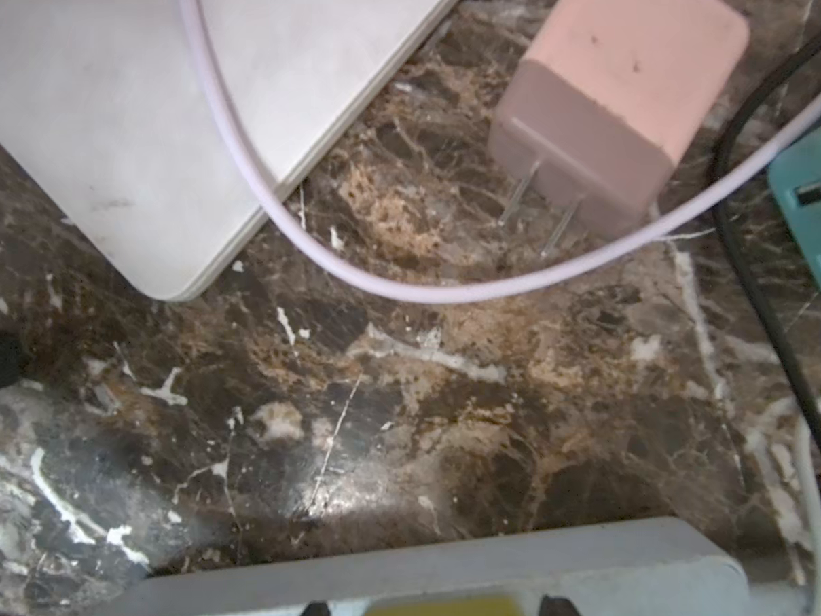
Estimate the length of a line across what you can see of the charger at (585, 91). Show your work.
Actual size ≈ 4.0 cm
Opposite edges: (525, 55), (685, 151)
Size in pixels = √((685 − 525)² + (151 − 55)²) = 187 px
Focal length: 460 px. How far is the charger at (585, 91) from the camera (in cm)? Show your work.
Depth = focal length × actual size ÷ size in pixels = 460 × 4.0 ÷ 187 = 9.8 cm
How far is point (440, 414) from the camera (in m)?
0.135
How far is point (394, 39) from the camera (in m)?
0.113
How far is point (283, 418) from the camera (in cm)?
13.7
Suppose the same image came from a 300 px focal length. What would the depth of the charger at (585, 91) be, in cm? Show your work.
Depth = focal length × actual size ÷ size in pixels = 300 × 4.0 ÷ 187 = 6.4 cm
